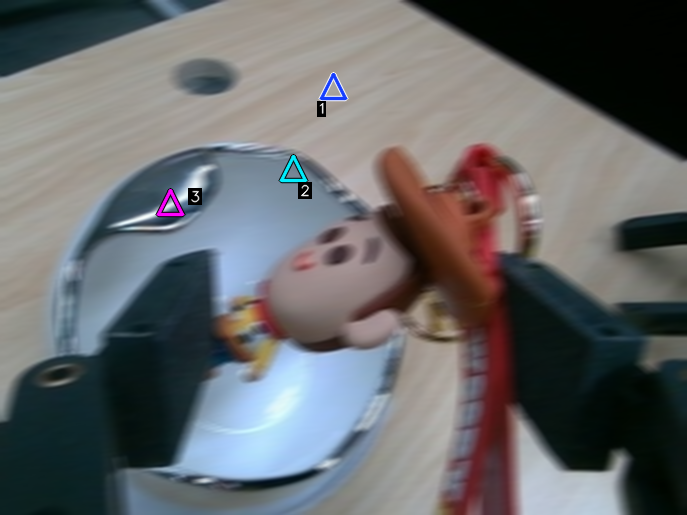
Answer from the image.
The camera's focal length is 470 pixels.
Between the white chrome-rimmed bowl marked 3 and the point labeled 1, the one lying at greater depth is the point labeled 1.
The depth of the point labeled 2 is 194 mm.
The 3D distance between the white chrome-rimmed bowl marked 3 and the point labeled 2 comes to 63 mm.
